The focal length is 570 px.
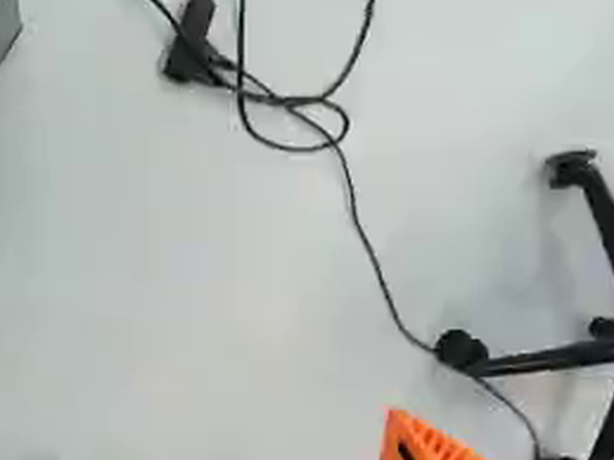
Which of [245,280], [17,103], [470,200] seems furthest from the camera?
[470,200]

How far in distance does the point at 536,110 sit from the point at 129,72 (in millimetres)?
712

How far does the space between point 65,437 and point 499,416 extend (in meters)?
0.817

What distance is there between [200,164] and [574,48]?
696mm

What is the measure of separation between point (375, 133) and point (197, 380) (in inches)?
19.51

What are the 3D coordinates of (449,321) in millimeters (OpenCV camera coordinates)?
(244, 167, 1106)

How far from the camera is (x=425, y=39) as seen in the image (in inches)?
40.65

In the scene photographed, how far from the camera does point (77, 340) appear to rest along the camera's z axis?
806 millimetres

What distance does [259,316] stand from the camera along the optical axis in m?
0.941

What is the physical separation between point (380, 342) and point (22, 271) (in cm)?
62.2

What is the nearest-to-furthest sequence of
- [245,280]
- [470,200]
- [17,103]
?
[17,103] < [245,280] < [470,200]

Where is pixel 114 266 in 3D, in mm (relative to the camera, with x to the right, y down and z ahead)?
(-289, 52, 827)

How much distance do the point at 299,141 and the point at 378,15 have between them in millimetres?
229

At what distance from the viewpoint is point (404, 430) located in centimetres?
16.9

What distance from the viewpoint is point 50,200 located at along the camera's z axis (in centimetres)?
77.8

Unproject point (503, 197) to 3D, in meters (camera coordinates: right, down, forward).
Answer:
(0.328, -0.050, 1.130)

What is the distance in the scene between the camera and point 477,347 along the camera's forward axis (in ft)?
3.473

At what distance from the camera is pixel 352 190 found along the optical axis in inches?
39.24

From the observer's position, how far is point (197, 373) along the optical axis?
0.900 metres

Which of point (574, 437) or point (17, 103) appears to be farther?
point (574, 437)

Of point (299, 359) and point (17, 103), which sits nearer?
point (17, 103)

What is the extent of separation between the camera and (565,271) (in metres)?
1.208

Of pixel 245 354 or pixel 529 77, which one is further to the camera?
pixel 529 77
